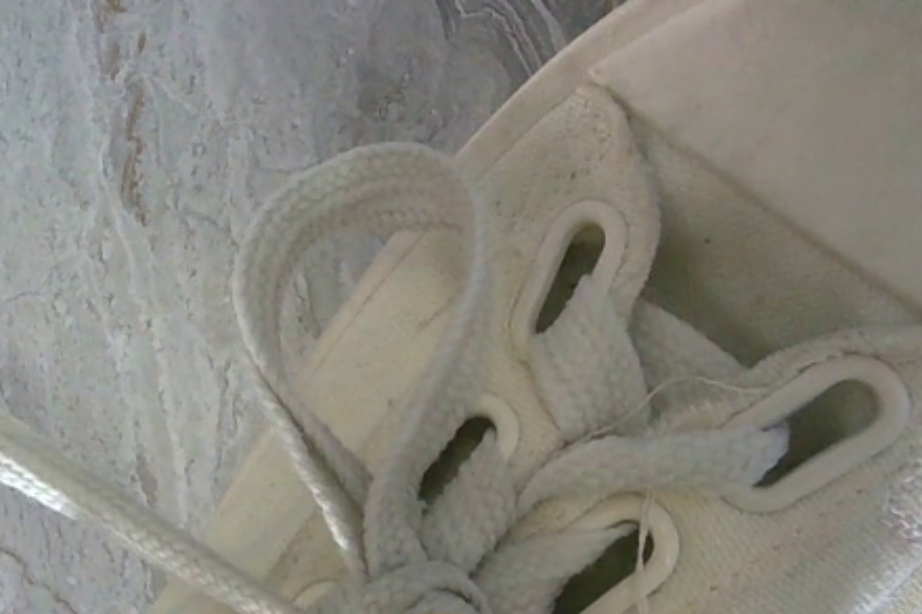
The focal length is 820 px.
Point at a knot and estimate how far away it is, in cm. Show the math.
Pixel: (407, 594)
Opposite edges: (330, 609), (479, 589)
Apparent size = √((479 − 330)² + (609 − 589)²) = 150 px
True size ≈ 1.8 cm
Distance from the camera = focal length × true size ÷ apparent size = 820 × 1.8 ÷ 150 = 9.8 cm
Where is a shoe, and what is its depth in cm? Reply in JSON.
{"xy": [690, 384], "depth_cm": 10.4}
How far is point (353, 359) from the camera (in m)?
0.131
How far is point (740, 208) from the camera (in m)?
0.104
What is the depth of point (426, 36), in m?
0.173
